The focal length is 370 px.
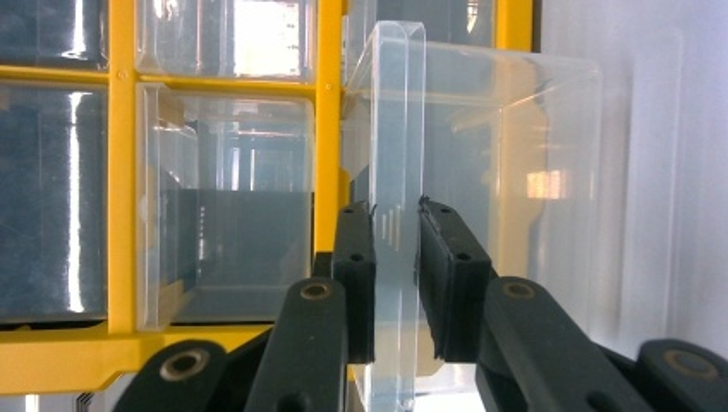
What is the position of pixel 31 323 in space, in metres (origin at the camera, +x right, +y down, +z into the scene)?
(-0.156, 0.055, 0.174)

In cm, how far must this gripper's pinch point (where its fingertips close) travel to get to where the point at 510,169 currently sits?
8.5

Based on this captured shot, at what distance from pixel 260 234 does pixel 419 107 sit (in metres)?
0.129

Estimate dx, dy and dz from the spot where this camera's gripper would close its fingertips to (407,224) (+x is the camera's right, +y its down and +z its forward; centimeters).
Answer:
(0.1, -0.3, -2.2)

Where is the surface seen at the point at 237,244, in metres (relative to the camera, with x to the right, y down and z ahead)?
(-0.065, 0.020, 0.192)

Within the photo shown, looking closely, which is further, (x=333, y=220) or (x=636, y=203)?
(x=333, y=220)

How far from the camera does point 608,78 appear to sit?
0.500 feet

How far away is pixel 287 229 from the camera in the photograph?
193mm

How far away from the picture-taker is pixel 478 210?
0.177 m

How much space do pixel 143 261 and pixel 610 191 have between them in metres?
0.205

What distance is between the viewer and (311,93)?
185 millimetres

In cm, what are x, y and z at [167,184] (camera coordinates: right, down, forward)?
(-9.2, -1.0, 17.4)

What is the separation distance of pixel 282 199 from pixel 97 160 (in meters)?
0.089

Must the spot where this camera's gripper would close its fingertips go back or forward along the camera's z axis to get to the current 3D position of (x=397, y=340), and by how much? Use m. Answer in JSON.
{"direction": "back", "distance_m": 0.022}

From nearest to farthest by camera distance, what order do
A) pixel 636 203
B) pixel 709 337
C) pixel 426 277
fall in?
pixel 426 277, pixel 709 337, pixel 636 203

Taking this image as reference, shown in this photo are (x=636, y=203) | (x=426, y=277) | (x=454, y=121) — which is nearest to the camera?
(x=426, y=277)

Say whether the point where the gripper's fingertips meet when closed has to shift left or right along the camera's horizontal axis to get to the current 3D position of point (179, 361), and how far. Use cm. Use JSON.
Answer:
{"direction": "left", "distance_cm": 3.9}

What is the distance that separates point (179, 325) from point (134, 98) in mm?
110

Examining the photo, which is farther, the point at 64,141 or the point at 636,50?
the point at 64,141

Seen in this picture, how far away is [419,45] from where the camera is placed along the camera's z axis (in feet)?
0.288

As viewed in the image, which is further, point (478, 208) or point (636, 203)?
point (478, 208)

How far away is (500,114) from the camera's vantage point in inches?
6.48

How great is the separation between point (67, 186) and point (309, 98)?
12.3 cm

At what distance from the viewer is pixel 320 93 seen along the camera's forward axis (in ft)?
0.595

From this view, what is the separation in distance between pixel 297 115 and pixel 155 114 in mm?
66

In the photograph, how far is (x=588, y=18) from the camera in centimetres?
16.7

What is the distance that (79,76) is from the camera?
173mm
